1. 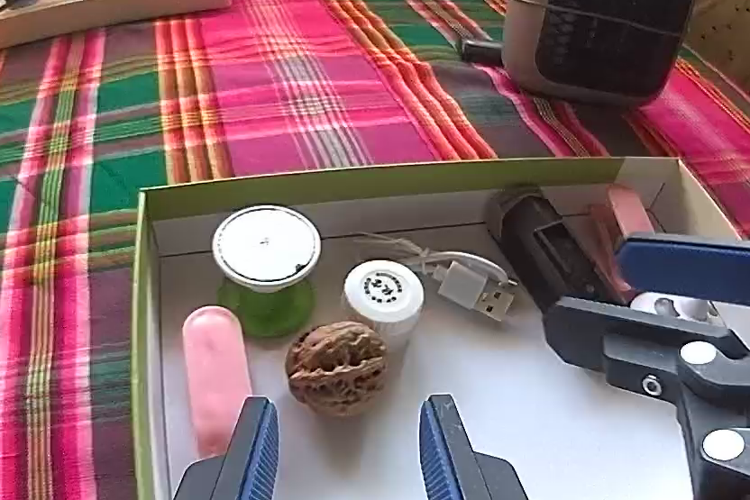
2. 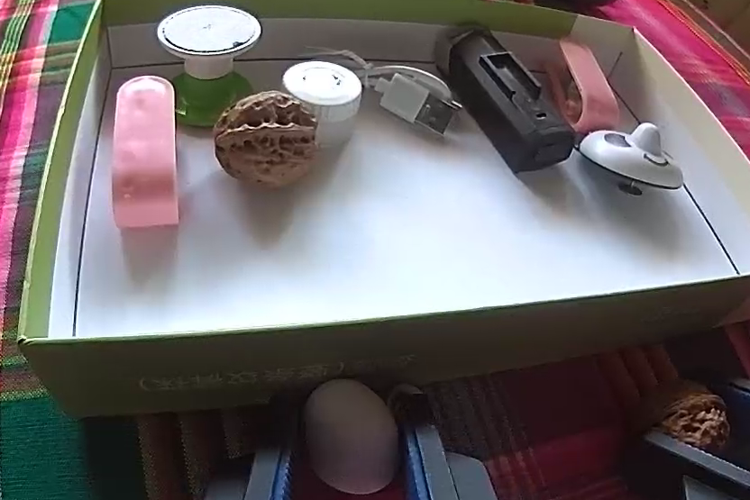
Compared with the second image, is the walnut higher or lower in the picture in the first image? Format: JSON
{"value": "lower"}
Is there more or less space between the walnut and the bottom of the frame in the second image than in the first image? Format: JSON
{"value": "more"}
